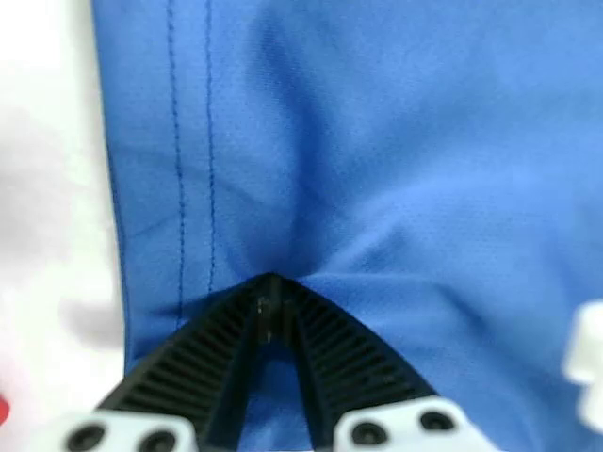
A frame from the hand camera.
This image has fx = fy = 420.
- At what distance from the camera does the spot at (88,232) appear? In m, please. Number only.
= 0.110
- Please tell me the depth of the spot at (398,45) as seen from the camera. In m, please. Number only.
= 0.093
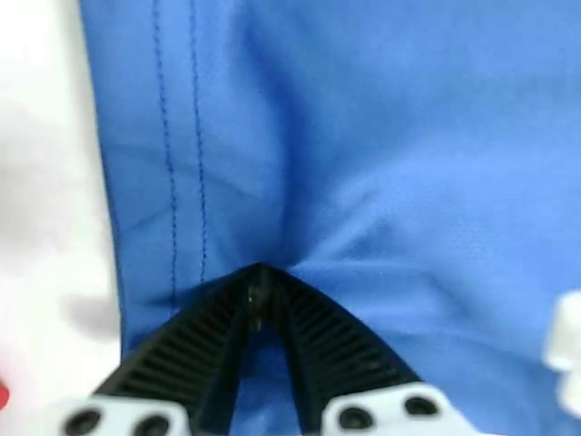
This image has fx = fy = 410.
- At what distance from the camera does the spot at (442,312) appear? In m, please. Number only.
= 0.137
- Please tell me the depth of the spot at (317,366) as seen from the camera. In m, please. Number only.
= 0.087
